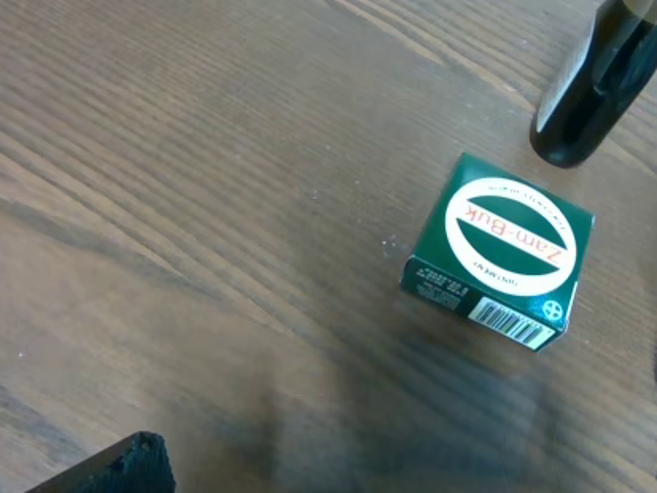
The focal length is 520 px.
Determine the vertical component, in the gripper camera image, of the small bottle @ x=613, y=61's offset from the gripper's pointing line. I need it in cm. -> 5.8 up
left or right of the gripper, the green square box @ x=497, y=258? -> right
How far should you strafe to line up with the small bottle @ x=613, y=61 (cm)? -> 8.9 right
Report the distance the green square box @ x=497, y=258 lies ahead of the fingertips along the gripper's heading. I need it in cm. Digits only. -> 11.2
